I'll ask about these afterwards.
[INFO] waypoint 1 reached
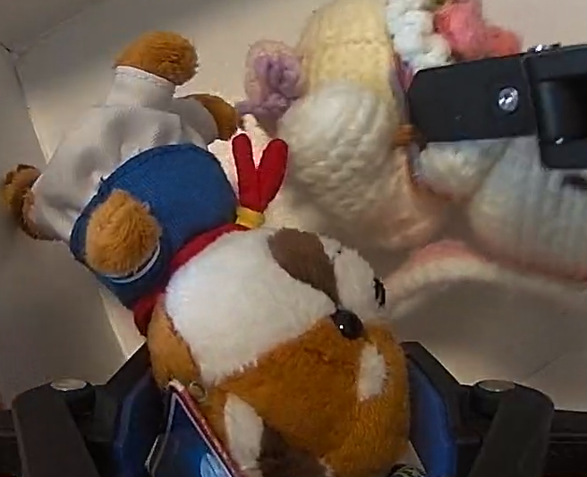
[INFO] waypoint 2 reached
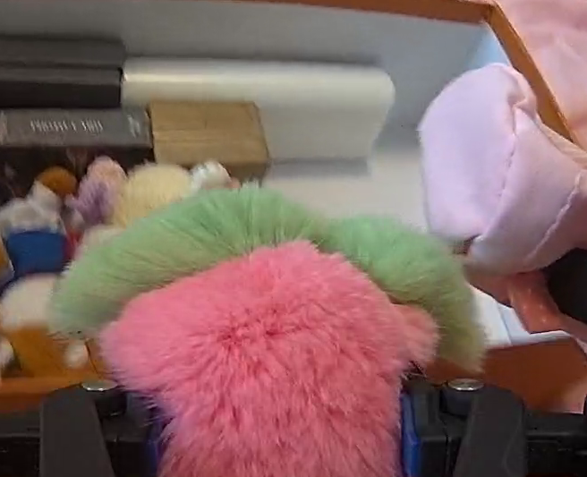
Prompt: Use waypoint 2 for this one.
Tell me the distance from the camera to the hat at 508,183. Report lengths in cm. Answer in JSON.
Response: {"value_cm": 14.9}

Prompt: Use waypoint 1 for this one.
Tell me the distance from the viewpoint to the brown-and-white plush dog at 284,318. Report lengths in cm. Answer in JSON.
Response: {"value_cm": 12.1}

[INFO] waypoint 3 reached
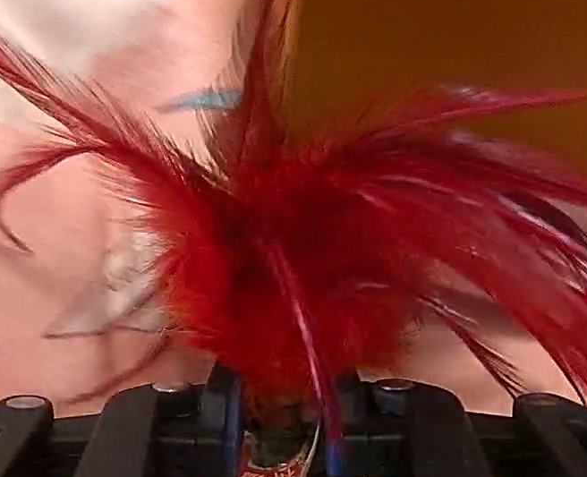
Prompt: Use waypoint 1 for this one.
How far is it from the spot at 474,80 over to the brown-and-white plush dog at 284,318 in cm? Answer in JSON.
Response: {"value_cm": 6.5}

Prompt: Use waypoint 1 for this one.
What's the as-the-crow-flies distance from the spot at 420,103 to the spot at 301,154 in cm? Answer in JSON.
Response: {"value_cm": 3.2}

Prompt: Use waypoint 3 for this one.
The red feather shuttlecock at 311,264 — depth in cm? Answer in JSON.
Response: {"value_cm": 11.8}

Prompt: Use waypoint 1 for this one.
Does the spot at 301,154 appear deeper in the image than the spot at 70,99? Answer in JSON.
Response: {"value": false}

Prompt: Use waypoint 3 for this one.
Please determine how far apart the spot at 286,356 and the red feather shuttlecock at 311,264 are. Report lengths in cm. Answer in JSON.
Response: {"value_cm": 1.7}

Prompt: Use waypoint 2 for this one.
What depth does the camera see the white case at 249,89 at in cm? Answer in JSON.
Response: {"value_cm": 36.4}

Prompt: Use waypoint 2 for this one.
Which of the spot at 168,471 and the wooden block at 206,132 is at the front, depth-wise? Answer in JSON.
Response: {"value": "spot at 168,471"}

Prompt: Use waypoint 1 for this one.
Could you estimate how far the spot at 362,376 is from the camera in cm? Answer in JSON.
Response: {"value_cm": 12.0}

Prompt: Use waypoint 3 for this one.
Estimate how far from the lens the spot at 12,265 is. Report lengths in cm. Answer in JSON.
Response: {"value_cm": 18.0}

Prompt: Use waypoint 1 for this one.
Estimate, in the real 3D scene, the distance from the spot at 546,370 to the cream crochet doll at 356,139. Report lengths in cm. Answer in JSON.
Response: {"value_cm": 12.1}

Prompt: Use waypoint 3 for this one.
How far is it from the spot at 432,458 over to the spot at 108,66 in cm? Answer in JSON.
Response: {"value_cm": 18.1}

